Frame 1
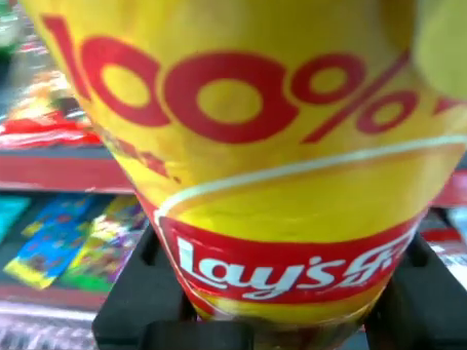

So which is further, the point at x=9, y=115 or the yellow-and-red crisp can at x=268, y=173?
the point at x=9, y=115
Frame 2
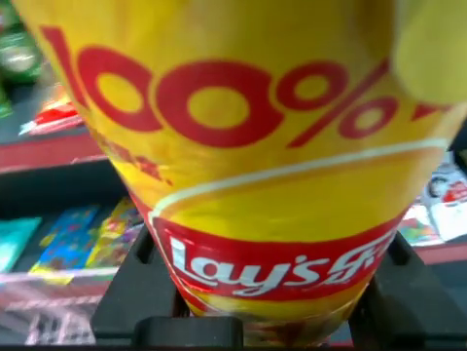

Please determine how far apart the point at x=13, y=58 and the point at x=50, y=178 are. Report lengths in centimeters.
approx. 37.7 cm
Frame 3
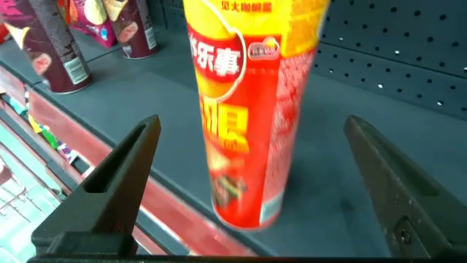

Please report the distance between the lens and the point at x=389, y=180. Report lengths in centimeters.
approx. 8.7 cm
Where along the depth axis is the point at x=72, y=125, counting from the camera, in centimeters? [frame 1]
approx. 36.7 cm
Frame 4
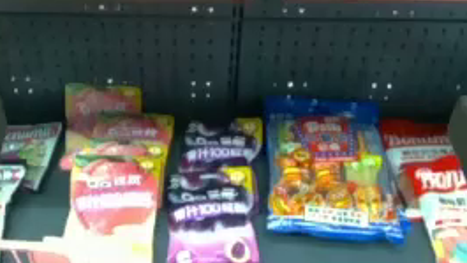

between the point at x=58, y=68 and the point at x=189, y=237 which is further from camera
the point at x=58, y=68
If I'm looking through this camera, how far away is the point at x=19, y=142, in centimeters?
approx. 78.1 cm
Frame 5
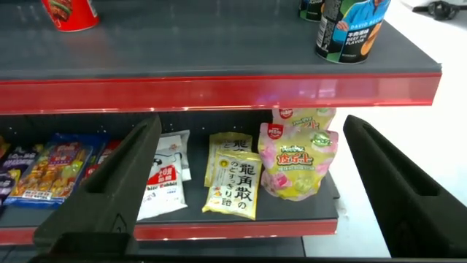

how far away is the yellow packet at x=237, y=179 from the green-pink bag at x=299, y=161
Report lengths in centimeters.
approx. 17.0 cm
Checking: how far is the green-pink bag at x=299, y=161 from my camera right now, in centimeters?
approx. 54.4 cm
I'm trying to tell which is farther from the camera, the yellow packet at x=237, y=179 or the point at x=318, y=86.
the yellow packet at x=237, y=179
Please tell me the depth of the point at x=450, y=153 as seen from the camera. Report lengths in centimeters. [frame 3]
approx. 26.4 cm
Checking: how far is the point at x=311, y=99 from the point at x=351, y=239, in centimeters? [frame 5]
approx. 103.1 cm
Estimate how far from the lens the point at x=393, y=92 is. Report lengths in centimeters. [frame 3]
approx. 33.0 cm
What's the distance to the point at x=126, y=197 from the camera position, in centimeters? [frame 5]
approx. 8.5 cm
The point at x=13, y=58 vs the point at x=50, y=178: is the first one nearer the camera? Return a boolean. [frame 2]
true
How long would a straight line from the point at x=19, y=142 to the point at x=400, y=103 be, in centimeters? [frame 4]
approx. 54.8 cm
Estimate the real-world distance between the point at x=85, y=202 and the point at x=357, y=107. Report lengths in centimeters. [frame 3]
approx. 32.8 cm
